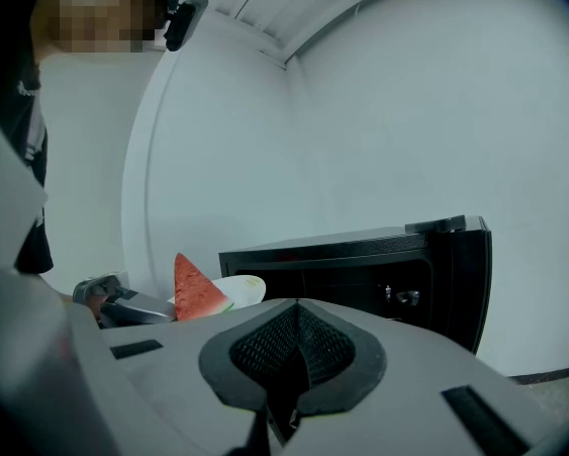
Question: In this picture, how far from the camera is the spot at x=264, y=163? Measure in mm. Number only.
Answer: 852

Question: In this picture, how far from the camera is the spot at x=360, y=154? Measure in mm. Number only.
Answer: 750

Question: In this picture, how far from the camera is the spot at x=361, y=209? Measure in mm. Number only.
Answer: 784

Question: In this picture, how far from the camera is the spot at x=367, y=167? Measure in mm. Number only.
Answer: 731

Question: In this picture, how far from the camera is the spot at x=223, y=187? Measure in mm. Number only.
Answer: 695

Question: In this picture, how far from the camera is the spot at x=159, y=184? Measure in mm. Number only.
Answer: 523

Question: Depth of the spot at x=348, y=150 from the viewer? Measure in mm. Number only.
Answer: 797

